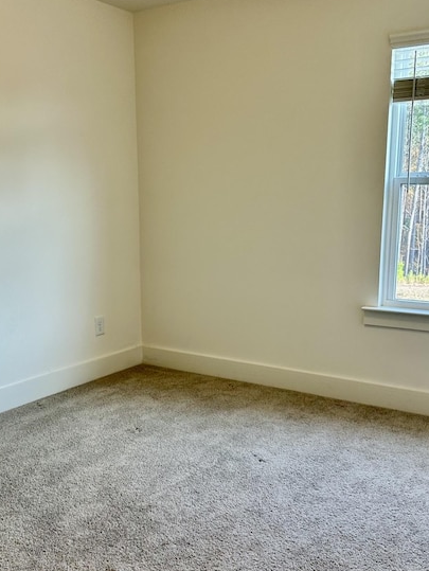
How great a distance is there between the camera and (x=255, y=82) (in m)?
3.53

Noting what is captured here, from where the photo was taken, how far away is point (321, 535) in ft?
6.77

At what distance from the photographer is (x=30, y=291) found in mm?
3404

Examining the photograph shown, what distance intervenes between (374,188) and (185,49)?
5.09ft

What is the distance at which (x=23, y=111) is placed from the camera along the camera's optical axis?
10.8 ft

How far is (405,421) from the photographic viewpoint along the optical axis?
3.13 meters

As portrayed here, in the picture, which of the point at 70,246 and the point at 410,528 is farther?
the point at 70,246

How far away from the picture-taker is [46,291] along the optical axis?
350 cm

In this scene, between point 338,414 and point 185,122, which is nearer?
point 338,414

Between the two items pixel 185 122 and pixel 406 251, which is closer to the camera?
pixel 406 251

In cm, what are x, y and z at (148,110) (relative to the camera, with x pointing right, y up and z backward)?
(-45, 120, -400)

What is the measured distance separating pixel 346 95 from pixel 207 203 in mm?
1105

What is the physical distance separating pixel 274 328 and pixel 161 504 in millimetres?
1639

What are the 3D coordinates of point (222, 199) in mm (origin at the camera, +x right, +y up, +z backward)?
(55, 555, -3753)

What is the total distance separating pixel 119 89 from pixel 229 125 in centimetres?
84

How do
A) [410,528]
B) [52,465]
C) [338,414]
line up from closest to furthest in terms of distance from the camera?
[410,528]
[52,465]
[338,414]

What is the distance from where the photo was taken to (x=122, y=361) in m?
4.09

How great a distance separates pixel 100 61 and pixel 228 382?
2243mm

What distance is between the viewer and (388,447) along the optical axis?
2.81 m

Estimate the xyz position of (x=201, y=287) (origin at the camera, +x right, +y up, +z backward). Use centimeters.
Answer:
(-9, -2, -394)

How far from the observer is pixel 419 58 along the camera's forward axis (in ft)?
10.1

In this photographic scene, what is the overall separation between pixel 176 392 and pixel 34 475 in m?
1.24

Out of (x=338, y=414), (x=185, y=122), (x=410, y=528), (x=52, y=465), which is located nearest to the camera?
(x=410, y=528)
